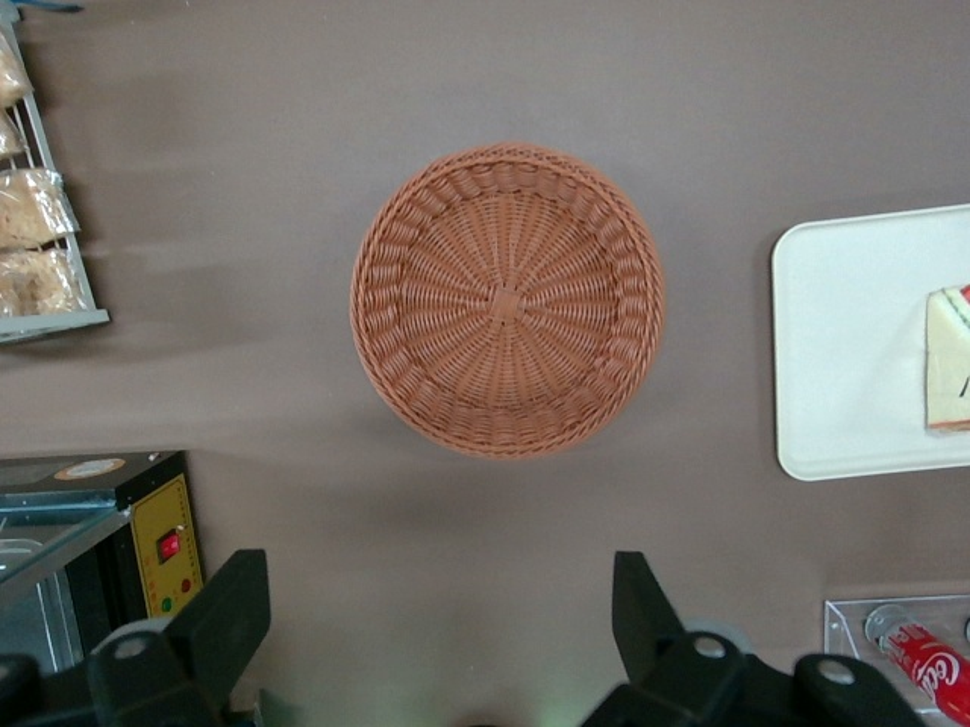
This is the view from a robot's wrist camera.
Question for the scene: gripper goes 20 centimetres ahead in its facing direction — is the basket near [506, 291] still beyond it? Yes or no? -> Yes
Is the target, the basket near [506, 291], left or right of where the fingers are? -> Easy: right.
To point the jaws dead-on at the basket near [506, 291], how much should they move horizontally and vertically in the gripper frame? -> Shift 3.2 centimetres to the right and 6.0 centimetres up.
